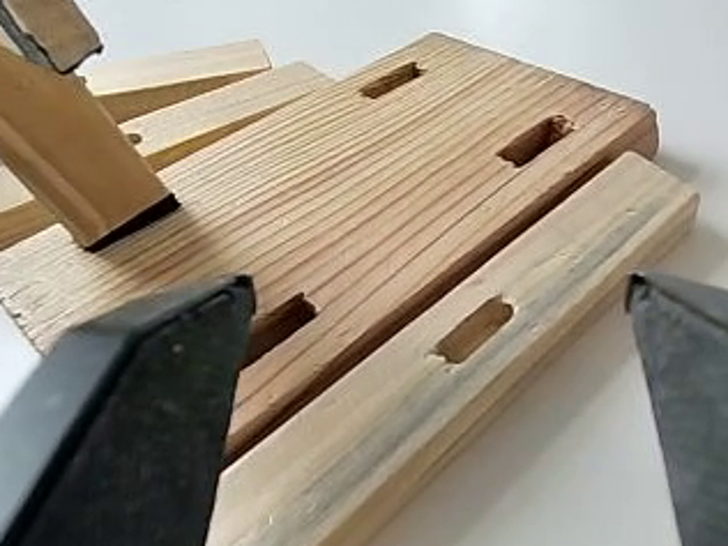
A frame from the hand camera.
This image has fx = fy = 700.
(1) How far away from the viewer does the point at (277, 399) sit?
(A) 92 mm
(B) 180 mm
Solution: (B)
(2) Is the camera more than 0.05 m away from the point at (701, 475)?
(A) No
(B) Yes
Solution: (B)
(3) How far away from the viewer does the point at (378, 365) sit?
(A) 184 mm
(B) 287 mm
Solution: (A)
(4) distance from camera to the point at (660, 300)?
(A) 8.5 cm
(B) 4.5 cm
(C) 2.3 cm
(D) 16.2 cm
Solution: (A)
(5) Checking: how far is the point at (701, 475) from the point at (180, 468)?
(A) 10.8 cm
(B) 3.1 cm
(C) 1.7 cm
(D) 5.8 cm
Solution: (D)
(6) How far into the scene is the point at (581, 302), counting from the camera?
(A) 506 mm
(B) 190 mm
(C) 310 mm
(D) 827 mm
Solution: (B)
